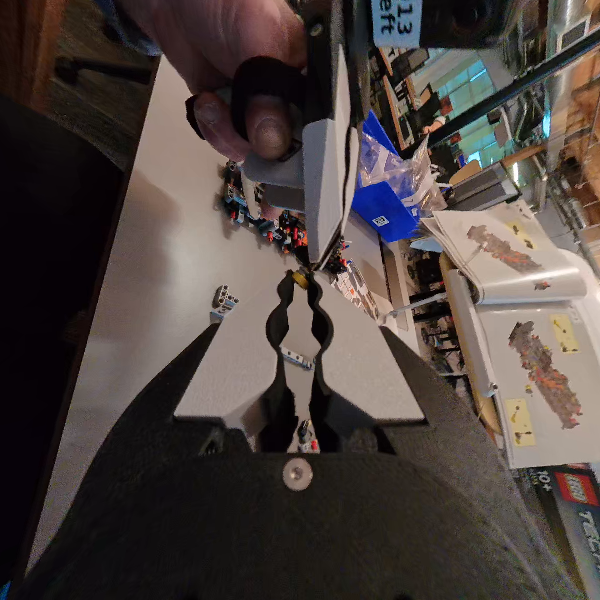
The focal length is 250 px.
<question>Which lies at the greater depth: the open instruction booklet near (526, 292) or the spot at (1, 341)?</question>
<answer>open instruction booklet near (526, 292)</answer>
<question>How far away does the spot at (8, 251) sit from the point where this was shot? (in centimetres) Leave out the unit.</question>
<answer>19.7</answer>
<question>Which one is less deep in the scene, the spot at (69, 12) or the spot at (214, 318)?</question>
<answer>spot at (214, 318)</answer>
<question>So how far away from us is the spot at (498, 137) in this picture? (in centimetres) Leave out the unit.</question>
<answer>194.9</answer>
